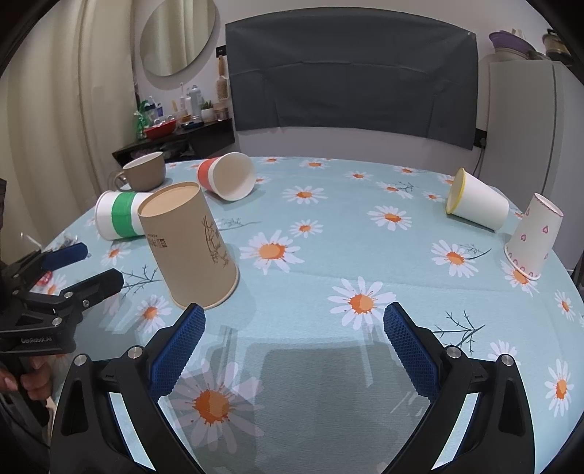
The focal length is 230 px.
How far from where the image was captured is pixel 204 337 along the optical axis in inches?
5.83

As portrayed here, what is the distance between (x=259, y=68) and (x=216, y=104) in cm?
28.8

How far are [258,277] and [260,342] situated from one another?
0.065m

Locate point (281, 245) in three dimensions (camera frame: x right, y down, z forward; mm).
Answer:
(-10, 3, 233)

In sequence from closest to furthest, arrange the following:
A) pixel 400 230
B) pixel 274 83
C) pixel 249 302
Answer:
pixel 249 302 → pixel 400 230 → pixel 274 83

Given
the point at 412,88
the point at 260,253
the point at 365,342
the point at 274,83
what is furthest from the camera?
the point at 274,83

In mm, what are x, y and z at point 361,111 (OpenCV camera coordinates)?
(299, -563, 809)

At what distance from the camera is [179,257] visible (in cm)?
14.2

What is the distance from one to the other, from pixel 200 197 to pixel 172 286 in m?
0.075

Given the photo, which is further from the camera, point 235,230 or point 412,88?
point 412,88

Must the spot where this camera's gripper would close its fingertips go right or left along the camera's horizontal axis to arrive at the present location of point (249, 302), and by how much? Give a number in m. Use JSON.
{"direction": "left", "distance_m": 0.035}

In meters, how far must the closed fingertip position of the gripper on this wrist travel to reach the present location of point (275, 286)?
0.061

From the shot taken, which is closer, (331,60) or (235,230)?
(235,230)

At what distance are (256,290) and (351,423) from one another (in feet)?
0.419

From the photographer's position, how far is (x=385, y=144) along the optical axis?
34.09 inches

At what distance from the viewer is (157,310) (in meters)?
0.167

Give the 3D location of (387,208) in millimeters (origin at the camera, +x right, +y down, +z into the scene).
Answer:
(134, -49, 292)

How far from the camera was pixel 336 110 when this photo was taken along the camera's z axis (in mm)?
837

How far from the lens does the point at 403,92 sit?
27.38 inches

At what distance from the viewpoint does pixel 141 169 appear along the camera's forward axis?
0.368m

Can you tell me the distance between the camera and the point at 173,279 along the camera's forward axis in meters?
0.154

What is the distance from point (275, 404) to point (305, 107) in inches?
40.71

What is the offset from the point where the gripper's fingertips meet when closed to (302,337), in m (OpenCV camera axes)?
(0.006, 0.030, 0.019)

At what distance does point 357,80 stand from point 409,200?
2.452 ft

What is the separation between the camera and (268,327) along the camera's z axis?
0.156 m

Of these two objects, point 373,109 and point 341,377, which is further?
point 373,109

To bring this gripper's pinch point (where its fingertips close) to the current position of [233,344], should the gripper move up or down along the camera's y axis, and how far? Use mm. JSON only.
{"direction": "down", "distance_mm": 36}
